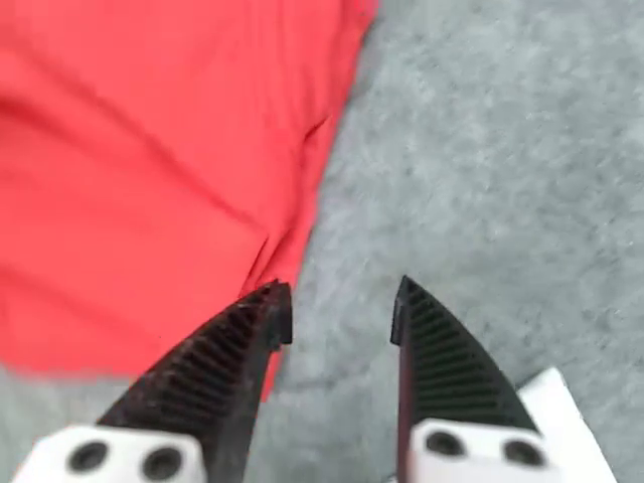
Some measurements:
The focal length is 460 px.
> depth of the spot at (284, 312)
12.8 cm
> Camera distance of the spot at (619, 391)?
23.0 cm
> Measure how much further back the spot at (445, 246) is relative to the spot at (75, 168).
2.7 cm
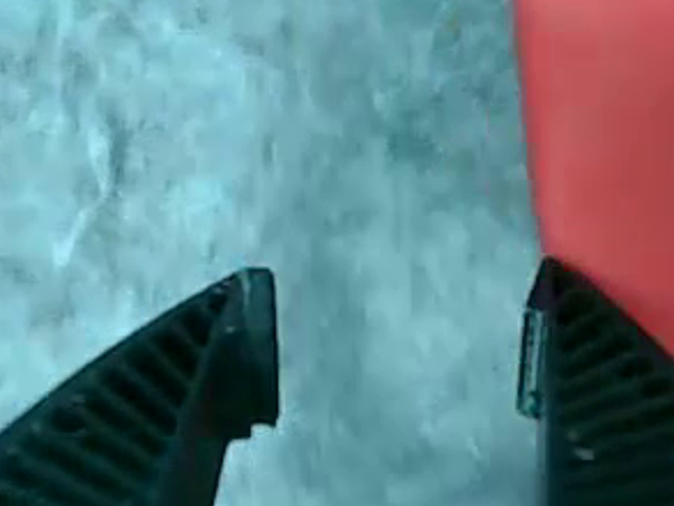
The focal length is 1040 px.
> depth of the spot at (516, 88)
12.8 cm
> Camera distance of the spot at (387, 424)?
14.6 cm
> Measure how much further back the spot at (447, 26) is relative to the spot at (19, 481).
3.0 cm
